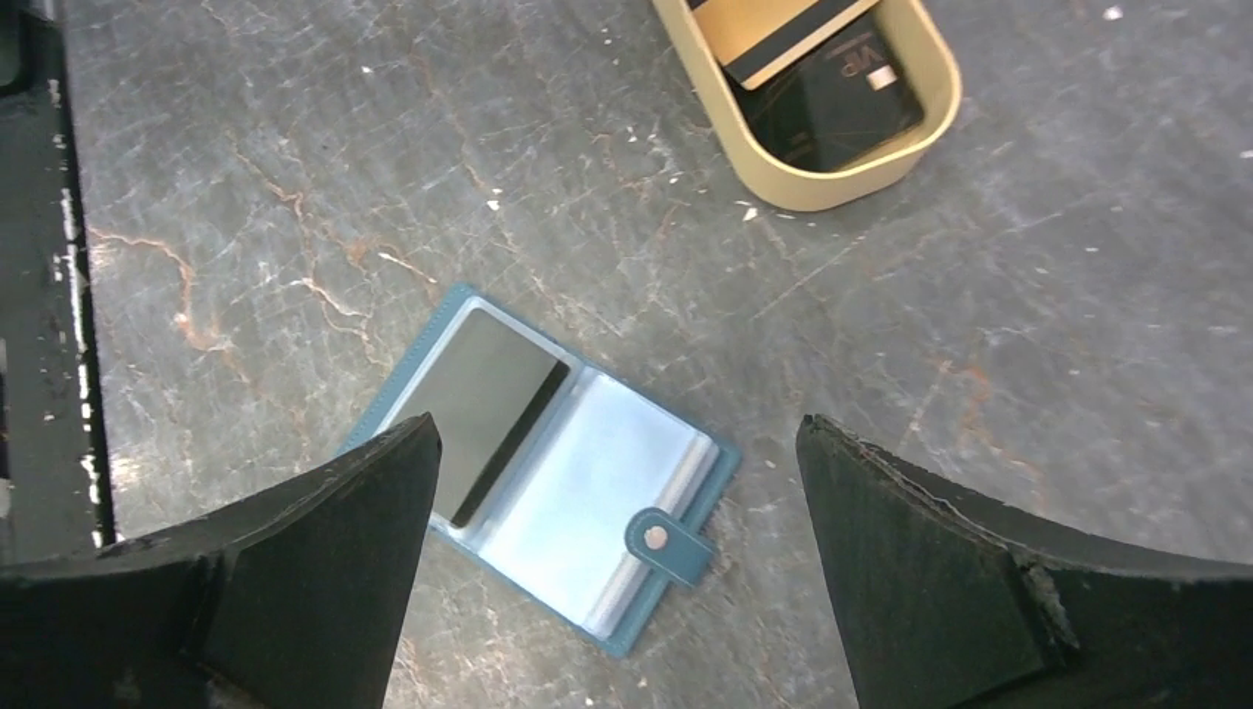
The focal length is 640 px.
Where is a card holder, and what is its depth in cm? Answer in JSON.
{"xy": [585, 525], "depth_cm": 27.2}
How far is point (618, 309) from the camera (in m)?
0.309
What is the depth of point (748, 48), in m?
0.305
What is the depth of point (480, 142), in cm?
33.2
